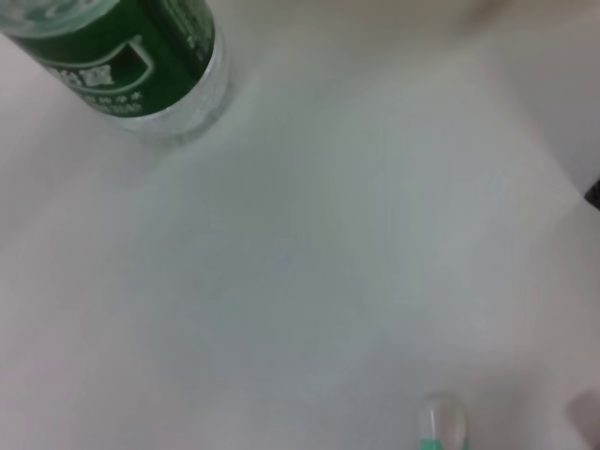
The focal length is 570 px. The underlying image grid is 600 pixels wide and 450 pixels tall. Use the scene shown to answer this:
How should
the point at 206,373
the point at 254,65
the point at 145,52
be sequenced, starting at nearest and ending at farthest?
the point at 145,52
the point at 206,373
the point at 254,65

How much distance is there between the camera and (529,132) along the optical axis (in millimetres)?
212

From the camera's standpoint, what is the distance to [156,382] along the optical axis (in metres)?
0.214

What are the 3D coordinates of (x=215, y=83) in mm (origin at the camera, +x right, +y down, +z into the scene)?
(-35, -55, 221)

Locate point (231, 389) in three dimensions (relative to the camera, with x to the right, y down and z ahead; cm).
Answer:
(-2.8, 6.0, 20.8)

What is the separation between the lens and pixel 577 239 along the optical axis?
200mm

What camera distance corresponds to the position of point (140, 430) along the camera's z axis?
0.692ft

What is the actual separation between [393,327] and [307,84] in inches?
4.09

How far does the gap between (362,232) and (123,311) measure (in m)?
0.098

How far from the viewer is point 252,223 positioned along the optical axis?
223 mm

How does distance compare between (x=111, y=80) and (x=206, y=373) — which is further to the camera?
(x=206, y=373)

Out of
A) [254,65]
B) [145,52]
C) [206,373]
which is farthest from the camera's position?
[254,65]

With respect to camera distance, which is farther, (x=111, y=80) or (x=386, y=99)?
(x=386, y=99)

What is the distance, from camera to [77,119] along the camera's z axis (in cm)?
25.0

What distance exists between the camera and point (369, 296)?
0.208 metres

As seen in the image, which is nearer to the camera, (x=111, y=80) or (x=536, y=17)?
(x=111, y=80)

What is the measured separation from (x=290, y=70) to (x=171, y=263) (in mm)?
93

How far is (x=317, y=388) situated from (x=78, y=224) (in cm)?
11.9

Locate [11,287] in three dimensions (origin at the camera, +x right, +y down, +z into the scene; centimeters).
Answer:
(-12.1, 2.5, 23.5)

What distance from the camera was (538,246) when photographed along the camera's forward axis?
0.661 ft

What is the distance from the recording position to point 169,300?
0.221 meters

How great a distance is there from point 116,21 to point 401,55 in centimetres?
11.3

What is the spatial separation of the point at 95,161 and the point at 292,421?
135 mm
